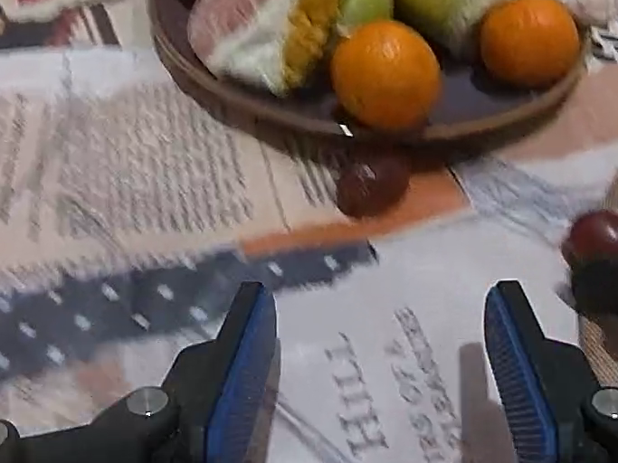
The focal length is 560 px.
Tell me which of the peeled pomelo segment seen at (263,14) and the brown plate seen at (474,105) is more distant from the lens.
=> The brown plate is more distant.
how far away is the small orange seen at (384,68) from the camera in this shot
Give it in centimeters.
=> The camera is 15.8cm from the small orange seen at (384,68).
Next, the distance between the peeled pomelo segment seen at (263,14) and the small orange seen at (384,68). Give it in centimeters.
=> I get 4.3cm.
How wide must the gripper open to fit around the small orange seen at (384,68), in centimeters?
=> About 3.3cm.
